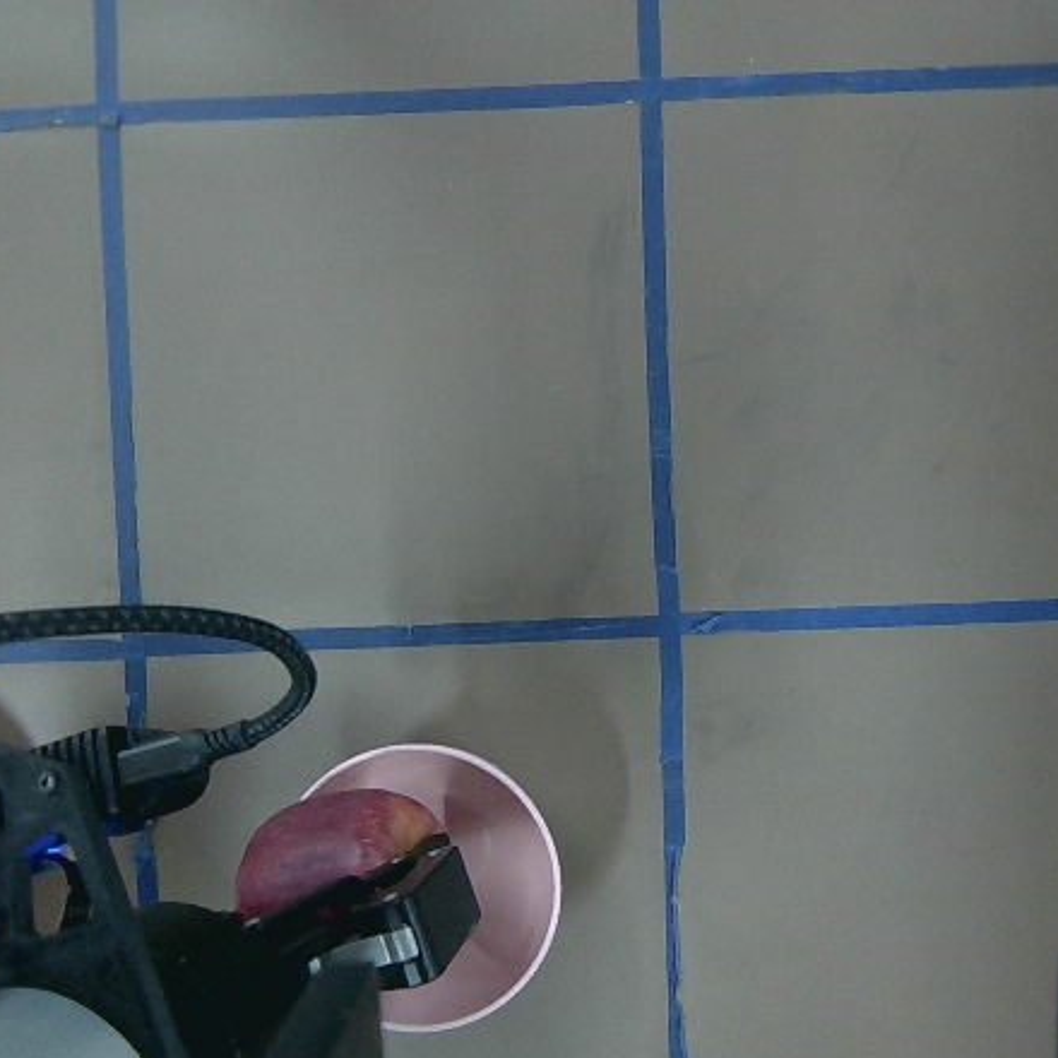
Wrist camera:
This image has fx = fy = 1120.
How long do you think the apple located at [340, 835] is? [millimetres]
69
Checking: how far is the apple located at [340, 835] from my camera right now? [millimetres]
364
